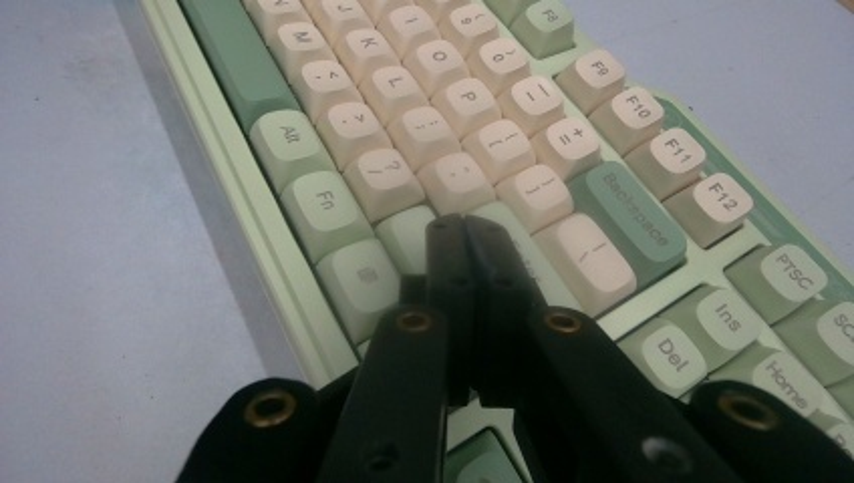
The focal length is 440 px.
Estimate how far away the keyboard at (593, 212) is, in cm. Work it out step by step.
Physical size ≈ 18.4 cm
Endpoints: (212, 165), (816, 240)
Size in pixels = √((816 - 212)² + (240 - 165)²) = 609 px
Distance from the camera = focal length × physical size / size in pixels = 440 × 18.4 / 609 = 13.3 cm
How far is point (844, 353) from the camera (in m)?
0.110
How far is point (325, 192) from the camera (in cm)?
11.4
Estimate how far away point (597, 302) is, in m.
0.113
